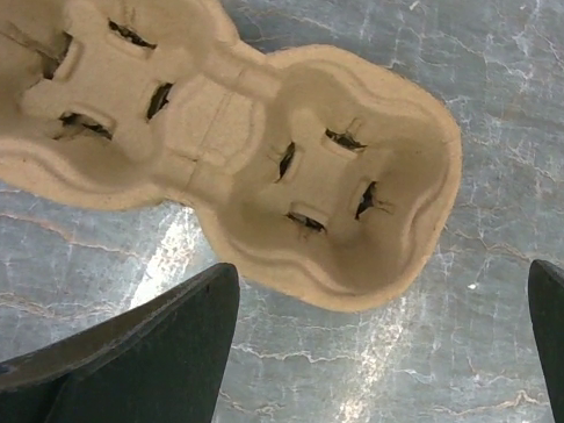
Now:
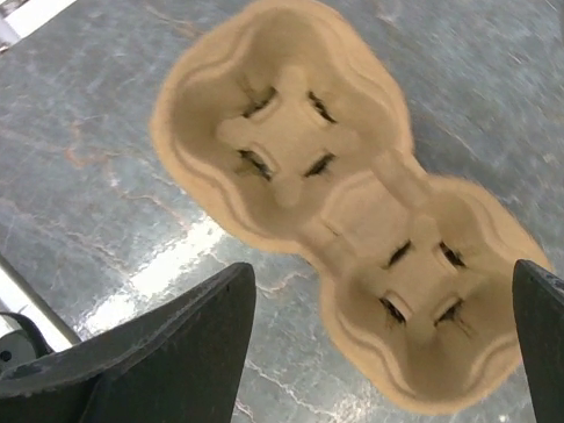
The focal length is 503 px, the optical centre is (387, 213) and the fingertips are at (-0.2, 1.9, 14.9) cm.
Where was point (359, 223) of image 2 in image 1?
[210, 136]
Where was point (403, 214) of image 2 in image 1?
[255, 108]
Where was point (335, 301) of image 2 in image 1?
[224, 229]
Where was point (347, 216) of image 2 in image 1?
[194, 134]
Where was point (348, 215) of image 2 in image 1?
[195, 133]
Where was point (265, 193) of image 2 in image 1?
[108, 152]
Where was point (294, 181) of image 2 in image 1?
[139, 129]
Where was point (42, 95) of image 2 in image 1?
out of view
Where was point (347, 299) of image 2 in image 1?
[241, 224]
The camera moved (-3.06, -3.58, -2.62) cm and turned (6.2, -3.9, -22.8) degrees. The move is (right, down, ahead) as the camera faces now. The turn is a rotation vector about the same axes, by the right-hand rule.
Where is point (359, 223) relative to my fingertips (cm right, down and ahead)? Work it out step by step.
Match in image 1: (210, 136)
Lens distortion: small
Without the rotation = (210, 136) rotated by (-6.2, 3.9, 22.8) degrees = (281, 137)
Parallax in y = 137 - 223 = -86 px
Pixels from centre = 137 - 213 = -76 px
Depth = (focal length · move down - pixels from centre · move ahead) / parallax = (503 · (-3.58) - (-76) · (-2.62)) / (-86) = (-1800.74 - 199.12) / (-86) = -1999.86 / (-86) = 23.3 cm
Right of the camera = (x - centre x) · depth / focal length = (359 - 387) · 23.3 / 503 = -1.3 cm
Down from the camera = (y - centre y) · depth / focal length = (223 - 213) · 23.3 / 503 = 0.5 cm
From the fingertips = (right, down, depth) - fingertips = (-1.3, 0.5, 23.3) - (-0.2, 1.9, 14.9) = (-1.1, -1.4, 8.4) cm
Between the fingers? no
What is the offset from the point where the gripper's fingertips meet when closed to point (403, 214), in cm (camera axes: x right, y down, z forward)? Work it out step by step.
Match in image 1: (255, 108)
Lens distortion: small
Without the rotation = (255, 108) rotated by (-6.2, 3.9, 22.8) degrees = (331, 129)
Parallax in y = 129 - 214 = -85 px
Pixels from centre = 129 - 213 = -84 px
Depth = (focal length · move down - pixels from centre · move ahead) / parallax = (503 · (-3.58) - (-84) · (-2.62)) / (-85) = (-1800.74 - 220.08) / (-85) = -2020.82 / (-85) = 23.8 cm
Right of the camera = (x - centre x) · depth / focal length = (403 - 387) · 23.8 / 503 = 0.8 cm
Down from the camera = (y - centre y) · depth / focal length = (214 - 213) · 23.8 / 503 = 0.0 cm
From the fingertips = (right, down, depth) - fingertips = (0.8, 0.0, 23.8) - (-0.2, 1.9, 14.9) = (1.0, -1.9, 8.9) cm
Between the fingers? no
